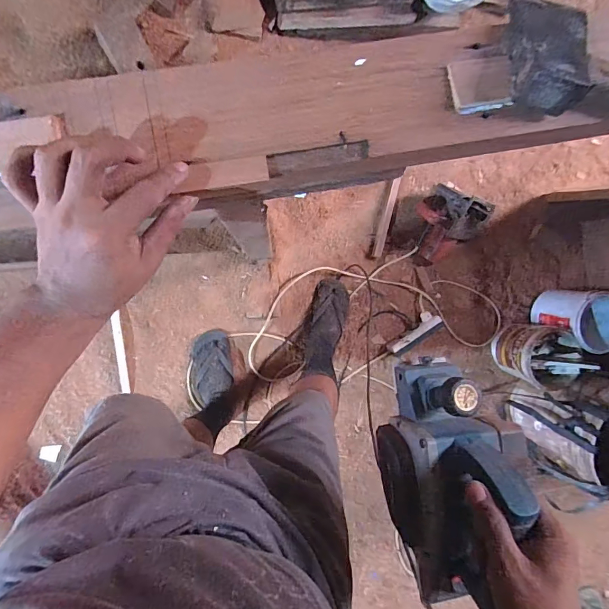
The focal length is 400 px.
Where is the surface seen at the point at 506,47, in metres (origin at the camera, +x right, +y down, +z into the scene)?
(0.176, -0.224, 0.350)

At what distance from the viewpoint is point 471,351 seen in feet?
4.42

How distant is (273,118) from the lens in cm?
34.3

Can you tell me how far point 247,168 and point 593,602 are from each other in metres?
2.04

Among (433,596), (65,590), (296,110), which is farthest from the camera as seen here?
(433,596)

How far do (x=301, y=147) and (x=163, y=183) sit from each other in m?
0.12

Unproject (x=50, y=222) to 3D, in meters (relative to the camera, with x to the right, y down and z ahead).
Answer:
(-0.186, -0.060, 0.294)

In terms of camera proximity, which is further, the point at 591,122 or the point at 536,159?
the point at 536,159

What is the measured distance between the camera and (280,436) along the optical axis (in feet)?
2.09

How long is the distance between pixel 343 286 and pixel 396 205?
309 millimetres

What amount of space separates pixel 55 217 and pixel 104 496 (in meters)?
0.26

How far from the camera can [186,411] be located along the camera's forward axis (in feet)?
3.95

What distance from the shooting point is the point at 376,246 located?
123.3cm

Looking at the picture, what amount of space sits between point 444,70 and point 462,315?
1066 mm

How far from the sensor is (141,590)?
0.27 meters

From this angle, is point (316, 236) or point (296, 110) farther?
point (316, 236)

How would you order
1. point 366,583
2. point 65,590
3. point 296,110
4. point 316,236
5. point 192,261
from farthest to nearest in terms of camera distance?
point 366,583 → point 316,236 → point 192,261 → point 296,110 → point 65,590

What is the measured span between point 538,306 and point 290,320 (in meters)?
0.81

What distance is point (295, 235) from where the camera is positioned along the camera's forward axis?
3.753 ft

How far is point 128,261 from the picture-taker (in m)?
0.31

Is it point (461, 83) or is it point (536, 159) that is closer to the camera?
point (461, 83)

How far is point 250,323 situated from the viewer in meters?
1.17

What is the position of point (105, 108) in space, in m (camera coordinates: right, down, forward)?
(-0.166, -0.164, 0.336)
